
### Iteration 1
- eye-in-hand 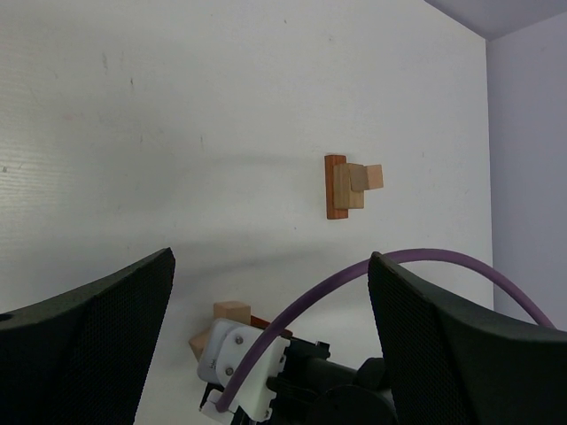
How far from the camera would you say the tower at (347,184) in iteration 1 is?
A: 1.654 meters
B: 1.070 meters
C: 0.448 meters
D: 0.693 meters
C
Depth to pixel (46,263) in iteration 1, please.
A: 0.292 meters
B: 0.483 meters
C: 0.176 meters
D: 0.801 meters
A

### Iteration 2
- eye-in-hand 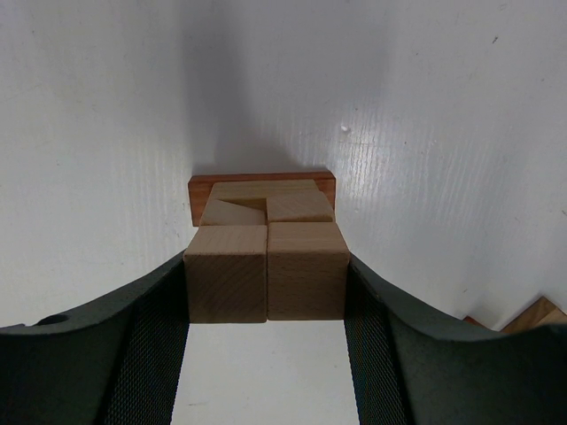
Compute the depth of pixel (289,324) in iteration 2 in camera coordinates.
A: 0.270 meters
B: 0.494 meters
A
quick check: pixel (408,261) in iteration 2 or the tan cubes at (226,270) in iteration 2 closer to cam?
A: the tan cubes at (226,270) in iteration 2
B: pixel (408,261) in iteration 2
A
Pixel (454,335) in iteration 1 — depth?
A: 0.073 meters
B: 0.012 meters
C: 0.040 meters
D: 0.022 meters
A
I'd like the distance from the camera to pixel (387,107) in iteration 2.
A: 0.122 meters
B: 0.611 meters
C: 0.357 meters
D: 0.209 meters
D
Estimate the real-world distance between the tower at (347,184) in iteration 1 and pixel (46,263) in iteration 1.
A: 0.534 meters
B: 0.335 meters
B
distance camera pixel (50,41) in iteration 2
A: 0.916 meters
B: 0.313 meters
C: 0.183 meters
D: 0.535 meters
C
